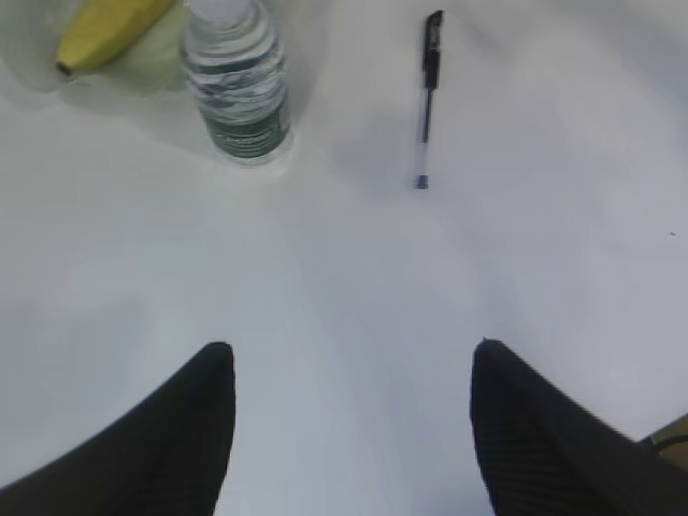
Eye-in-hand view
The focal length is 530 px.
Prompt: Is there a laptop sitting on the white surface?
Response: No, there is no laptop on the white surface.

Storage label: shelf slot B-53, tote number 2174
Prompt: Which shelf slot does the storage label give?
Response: The label gives shelf slot B-53.

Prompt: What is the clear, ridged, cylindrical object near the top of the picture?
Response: A plastic water bottle

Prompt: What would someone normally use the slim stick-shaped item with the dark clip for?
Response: It is normally used for writing or drawing.

Prompt: Is the point at (55,120) nearer than 8 inches to the camera or not?
Response: no

